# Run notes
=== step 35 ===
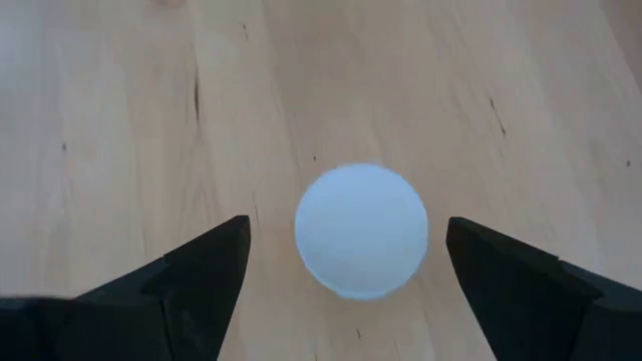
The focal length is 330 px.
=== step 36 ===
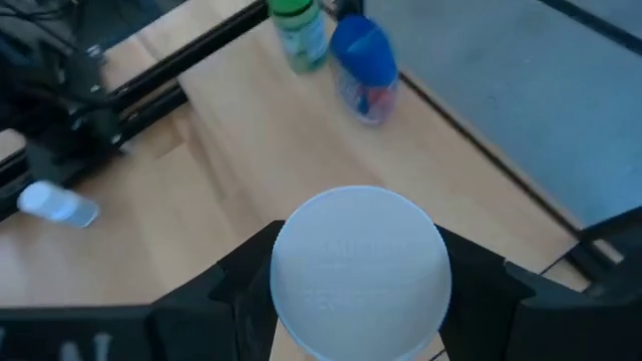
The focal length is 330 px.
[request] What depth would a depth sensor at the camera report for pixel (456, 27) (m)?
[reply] 1.437 m
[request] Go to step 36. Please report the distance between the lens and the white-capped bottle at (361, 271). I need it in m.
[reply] 0.078 m
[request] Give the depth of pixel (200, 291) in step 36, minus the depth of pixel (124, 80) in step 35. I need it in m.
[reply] -0.147 m
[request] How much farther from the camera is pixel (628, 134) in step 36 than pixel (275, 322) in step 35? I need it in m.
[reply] 0.949 m
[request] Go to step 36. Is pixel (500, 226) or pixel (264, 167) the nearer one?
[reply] Pixel (500, 226)
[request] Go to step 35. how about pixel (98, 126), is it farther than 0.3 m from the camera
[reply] No
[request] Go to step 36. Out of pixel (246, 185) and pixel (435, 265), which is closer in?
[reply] Pixel (435, 265)
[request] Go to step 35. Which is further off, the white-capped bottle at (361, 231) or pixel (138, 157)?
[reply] Pixel (138, 157)
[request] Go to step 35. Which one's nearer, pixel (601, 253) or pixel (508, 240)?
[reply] Pixel (508, 240)
